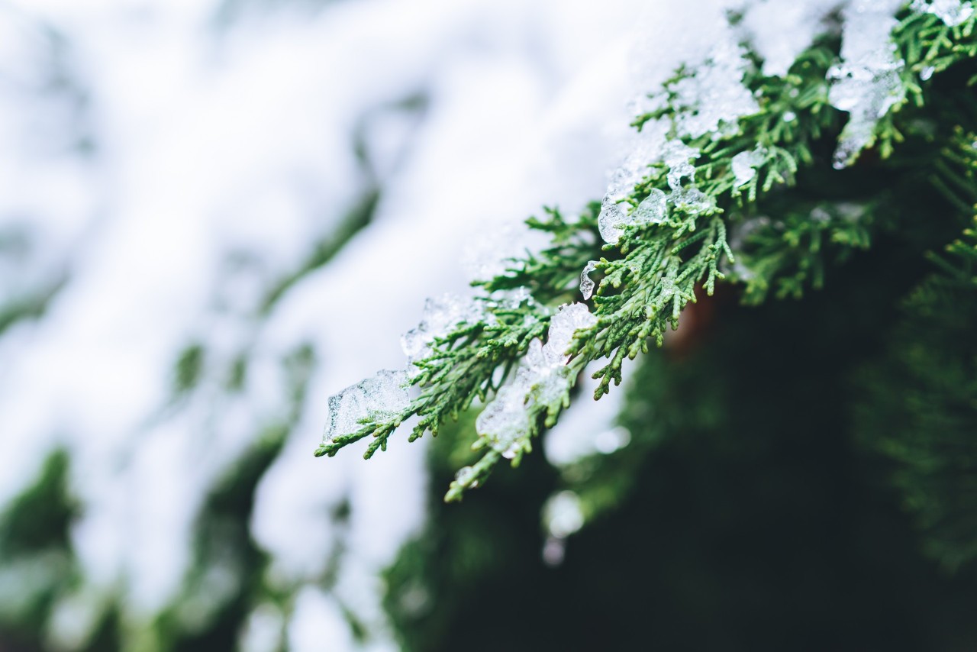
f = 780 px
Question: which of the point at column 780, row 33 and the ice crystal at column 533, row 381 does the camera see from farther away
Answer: The point at column 780, row 33 is more distant.

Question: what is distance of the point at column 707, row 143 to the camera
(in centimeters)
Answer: The depth is 15.6cm.

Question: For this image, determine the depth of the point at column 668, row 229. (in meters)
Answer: Somewhere near 0.145m.

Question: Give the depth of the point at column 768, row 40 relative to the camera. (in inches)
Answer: Close to 6.5in.

